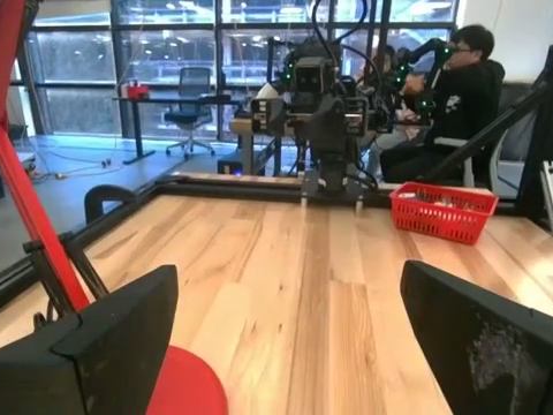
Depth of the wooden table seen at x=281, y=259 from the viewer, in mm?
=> 527
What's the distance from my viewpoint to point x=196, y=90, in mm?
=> 4357
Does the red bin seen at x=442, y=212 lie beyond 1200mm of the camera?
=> nope
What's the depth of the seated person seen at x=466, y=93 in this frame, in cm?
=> 172.6
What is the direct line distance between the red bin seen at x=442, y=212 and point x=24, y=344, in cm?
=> 61.9
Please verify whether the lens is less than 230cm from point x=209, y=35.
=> nope
